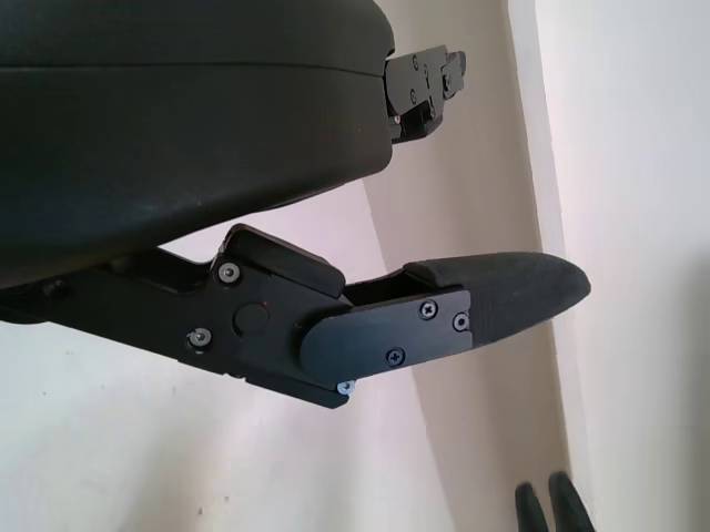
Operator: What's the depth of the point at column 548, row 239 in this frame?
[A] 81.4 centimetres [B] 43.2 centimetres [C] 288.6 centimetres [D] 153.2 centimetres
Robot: B
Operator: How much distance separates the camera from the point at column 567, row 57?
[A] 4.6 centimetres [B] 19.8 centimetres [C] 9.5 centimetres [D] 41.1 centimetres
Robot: D
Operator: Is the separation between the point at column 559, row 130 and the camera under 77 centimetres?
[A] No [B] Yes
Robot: B
